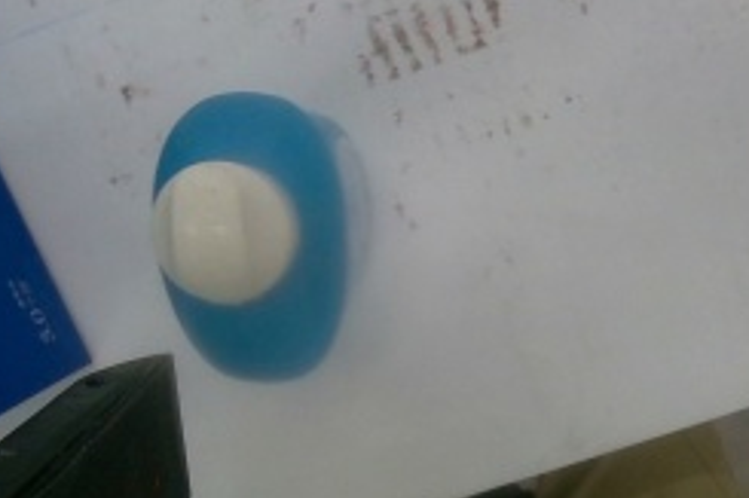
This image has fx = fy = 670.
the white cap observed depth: 0.147m.
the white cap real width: 0.033m.
